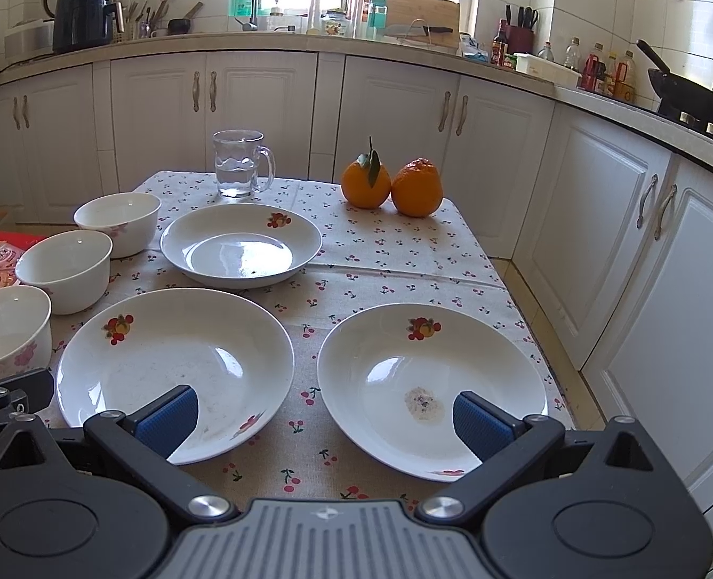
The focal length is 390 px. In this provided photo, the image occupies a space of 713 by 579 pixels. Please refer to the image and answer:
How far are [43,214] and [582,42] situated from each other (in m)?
2.423

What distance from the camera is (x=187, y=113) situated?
1.188 metres

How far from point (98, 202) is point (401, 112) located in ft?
3.461

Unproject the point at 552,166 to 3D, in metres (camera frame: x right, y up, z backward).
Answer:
(0.705, 0.439, -1.254)

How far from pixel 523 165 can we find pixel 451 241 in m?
0.982

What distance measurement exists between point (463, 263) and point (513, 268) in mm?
1130

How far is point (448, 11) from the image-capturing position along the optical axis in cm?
139.4

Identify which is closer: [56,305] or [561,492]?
[561,492]

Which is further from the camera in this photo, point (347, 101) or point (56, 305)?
point (347, 101)

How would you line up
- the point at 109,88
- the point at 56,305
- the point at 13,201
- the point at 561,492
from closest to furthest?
the point at 561,492 < the point at 56,305 < the point at 109,88 < the point at 13,201

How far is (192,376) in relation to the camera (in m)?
0.284

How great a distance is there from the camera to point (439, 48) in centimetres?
142.8

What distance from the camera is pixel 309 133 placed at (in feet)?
4.143

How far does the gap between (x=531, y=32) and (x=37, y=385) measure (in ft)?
6.335

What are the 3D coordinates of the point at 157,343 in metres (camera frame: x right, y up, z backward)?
(-0.168, -0.045, -0.305)

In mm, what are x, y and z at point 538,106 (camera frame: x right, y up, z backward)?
(656, 648, -1203)

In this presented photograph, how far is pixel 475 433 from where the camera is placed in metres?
0.110

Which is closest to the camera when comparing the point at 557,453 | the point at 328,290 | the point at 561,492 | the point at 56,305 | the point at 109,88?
the point at 561,492

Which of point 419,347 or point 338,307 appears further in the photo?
point 338,307

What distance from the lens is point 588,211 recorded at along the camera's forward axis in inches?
40.93

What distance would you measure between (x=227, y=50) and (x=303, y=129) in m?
0.381

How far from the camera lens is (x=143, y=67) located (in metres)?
1.069

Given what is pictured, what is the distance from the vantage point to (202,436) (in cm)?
24.0
